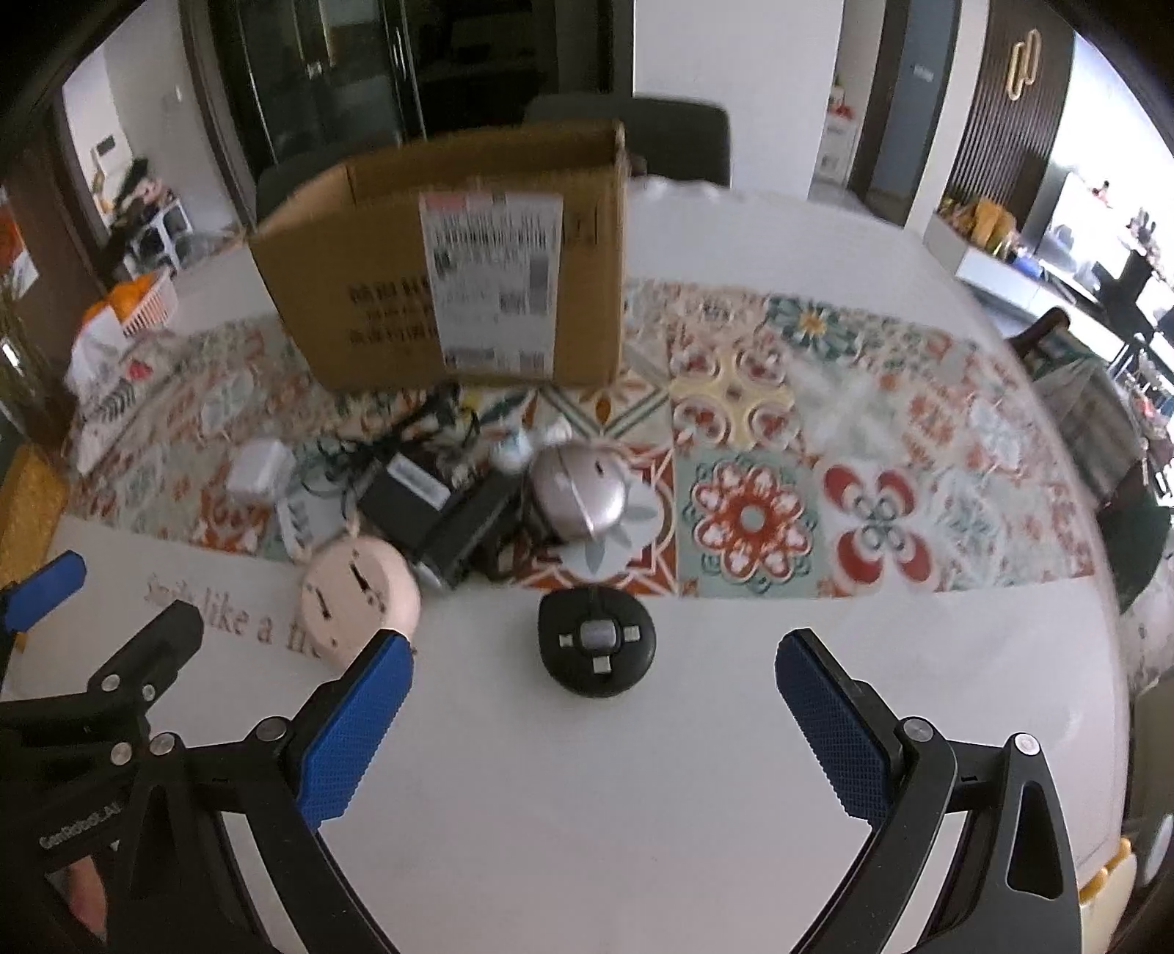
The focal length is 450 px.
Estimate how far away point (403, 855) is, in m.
0.165
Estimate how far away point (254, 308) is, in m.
0.414
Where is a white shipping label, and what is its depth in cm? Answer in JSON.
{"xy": [491, 249], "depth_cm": 20.3}
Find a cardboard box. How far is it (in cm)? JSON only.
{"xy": [344, 266], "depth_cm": 20.4}
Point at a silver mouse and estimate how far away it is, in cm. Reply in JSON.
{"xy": [580, 481], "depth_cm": 23.6}
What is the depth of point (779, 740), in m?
0.194
